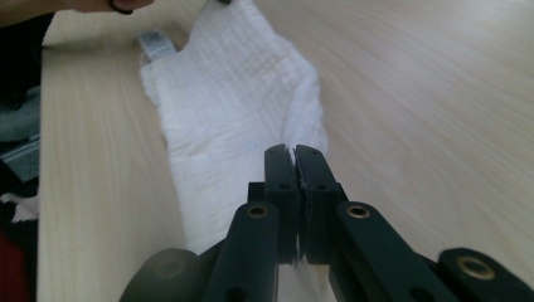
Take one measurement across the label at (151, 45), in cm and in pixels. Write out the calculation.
True span ≈ 3.2 cm
Endpoints: (142, 50), (167, 39)
Apparent span = √((167 − 142)² + (50 − 39)²) = 27 px
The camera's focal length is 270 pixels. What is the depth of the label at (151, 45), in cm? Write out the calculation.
Depth = focal length × true span / apparent span = 270 × 3.2 / 27 = 32.0 cm
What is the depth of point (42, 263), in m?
0.178
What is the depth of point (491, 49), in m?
0.262
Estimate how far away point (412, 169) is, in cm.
19.0
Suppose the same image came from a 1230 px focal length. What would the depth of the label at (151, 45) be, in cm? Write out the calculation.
Depth = focal length × true span / apparent span = 1230 × 3.2 / 27 = 145.8 cm
